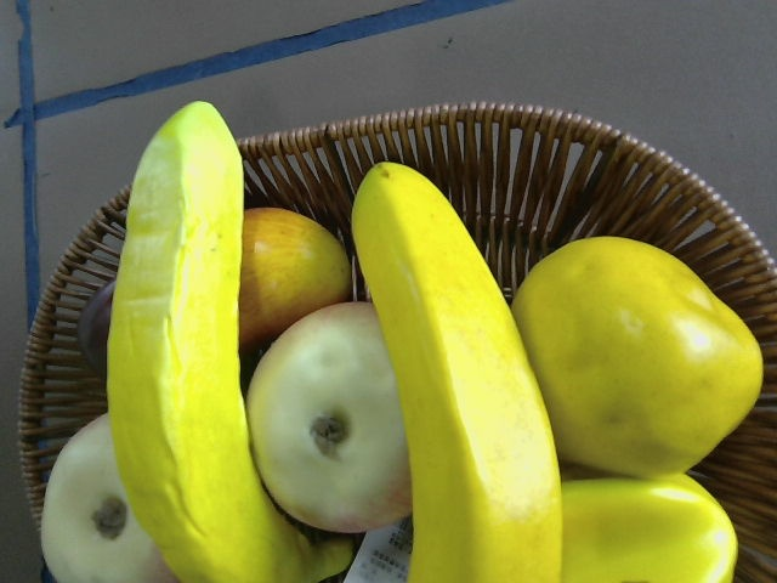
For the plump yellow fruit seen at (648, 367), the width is 6.3 cm.
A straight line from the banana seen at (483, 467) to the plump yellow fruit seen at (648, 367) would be 5.4 cm long.
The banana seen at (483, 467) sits 13.8 cm from the camera.
